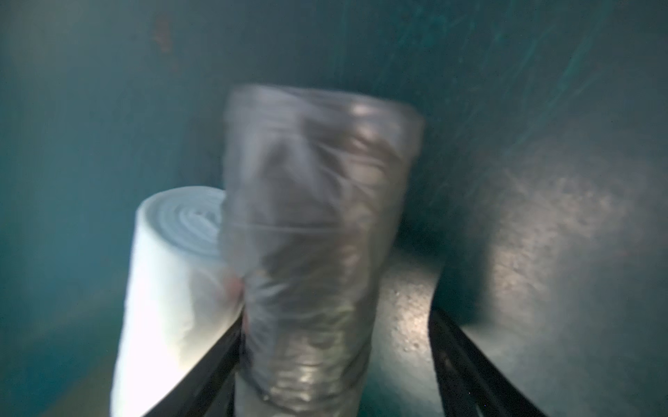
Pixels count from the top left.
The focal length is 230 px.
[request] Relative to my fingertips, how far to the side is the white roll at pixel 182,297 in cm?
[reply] left 5.8 cm
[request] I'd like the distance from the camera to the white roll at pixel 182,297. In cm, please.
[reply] 8.3 cm
